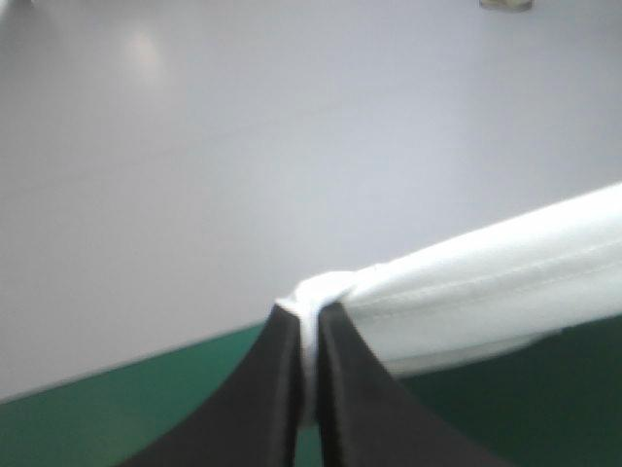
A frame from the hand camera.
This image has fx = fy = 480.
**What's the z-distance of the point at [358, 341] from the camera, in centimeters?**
9.5 centimeters

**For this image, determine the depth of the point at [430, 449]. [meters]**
0.061 meters

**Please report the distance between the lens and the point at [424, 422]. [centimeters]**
6.9 centimeters

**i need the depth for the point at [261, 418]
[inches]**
2.7 inches

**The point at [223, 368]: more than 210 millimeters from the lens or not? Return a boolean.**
True

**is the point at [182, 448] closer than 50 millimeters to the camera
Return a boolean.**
False

